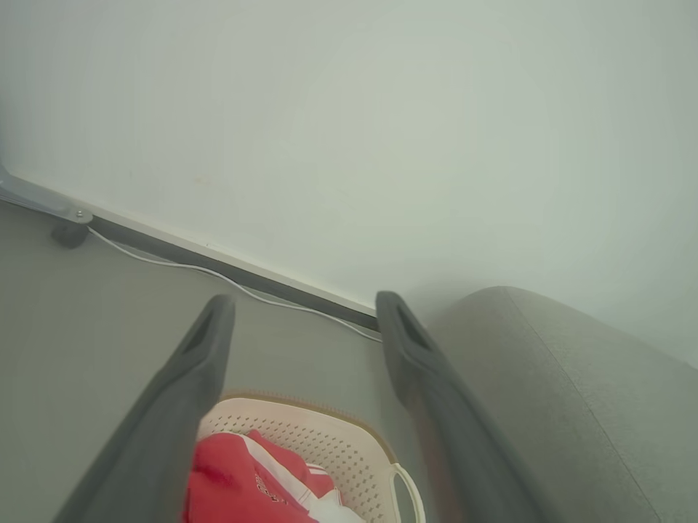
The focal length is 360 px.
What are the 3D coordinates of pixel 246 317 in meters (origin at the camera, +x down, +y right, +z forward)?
(0.122, -0.224, 0.763)

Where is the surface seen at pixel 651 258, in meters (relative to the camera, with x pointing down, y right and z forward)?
(-0.008, 0.736, 0.907)

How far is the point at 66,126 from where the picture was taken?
0.592m

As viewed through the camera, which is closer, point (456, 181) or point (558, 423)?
point (558, 423)

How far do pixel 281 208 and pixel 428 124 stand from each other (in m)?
0.324

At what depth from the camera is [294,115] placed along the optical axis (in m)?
0.637

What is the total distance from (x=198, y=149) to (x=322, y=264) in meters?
0.364

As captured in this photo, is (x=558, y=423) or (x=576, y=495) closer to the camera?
(x=576, y=495)

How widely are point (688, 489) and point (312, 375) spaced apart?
58.4 cm

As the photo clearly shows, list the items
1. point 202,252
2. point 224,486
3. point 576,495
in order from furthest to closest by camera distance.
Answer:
1. point 202,252
2. point 576,495
3. point 224,486

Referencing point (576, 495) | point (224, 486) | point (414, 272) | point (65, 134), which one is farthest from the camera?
point (414, 272)

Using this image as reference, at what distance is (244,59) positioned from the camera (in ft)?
1.885

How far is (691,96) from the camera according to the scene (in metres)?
0.680

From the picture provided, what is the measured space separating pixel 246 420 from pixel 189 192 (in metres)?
0.463

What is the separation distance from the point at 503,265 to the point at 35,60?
101.8cm

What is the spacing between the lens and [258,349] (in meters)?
0.717

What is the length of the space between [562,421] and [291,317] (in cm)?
56.0

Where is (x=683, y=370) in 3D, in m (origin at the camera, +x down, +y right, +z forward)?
(0.222, 0.679, 0.741)

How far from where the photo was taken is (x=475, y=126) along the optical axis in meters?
0.684

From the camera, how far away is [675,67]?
0.649 metres

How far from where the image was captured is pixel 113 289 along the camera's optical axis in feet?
2.081

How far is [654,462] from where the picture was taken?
447mm

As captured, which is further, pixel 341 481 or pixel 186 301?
pixel 186 301
